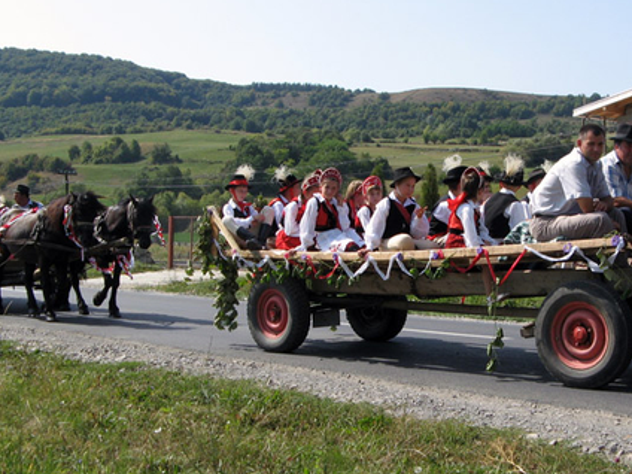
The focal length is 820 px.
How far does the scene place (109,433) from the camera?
5.52 metres

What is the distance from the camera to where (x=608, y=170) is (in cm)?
765

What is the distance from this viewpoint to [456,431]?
5432 mm

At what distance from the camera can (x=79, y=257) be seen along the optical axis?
13.4m

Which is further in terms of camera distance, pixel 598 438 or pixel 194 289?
pixel 194 289

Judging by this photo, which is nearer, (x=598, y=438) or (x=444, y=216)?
(x=598, y=438)

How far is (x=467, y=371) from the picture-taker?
8500 millimetres

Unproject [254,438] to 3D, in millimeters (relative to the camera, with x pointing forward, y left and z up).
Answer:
(5308, 391, -1289)

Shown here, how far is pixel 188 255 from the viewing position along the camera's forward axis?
95.7 ft

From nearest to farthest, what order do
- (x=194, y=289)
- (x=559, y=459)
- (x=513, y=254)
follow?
(x=559, y=459) < (x=513, y=254) < (x=194, y=289)

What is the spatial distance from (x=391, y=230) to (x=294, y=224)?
134cm

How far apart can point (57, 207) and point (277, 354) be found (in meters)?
5.62

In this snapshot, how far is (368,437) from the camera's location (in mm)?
5326

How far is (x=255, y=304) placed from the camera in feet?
32.7

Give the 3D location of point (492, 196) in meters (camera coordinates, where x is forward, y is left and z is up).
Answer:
(9.80, -2.14, 0.50)

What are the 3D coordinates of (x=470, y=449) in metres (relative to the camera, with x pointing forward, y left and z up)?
(5.06, -0.96, -1.31)

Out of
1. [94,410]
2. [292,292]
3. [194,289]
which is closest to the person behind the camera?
[94,410]

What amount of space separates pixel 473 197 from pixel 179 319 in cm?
708

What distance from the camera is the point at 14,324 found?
41.8 ft

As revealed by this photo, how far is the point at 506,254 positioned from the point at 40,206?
10.2 meters

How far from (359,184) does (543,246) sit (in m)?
4.06

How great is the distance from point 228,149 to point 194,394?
7373 centimetres
